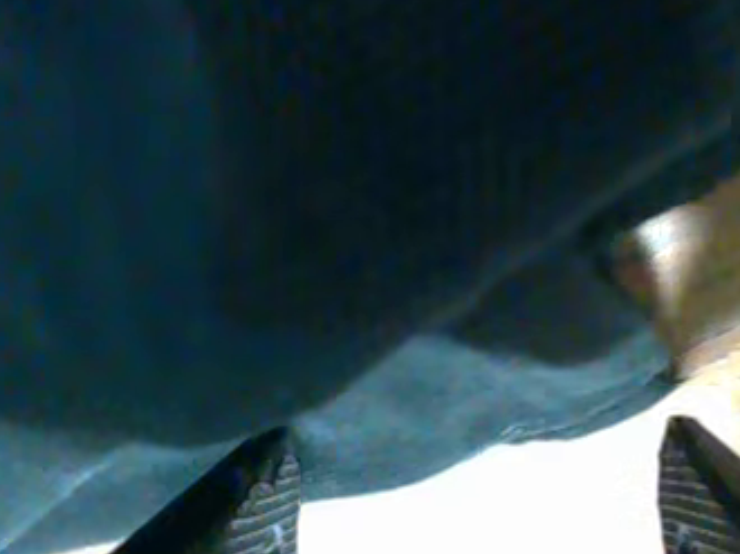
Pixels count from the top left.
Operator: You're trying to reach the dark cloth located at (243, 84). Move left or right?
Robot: Left for the dark cloth located at (243, 84).
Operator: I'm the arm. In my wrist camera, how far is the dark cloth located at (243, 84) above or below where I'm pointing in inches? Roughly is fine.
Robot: 2 inches up.
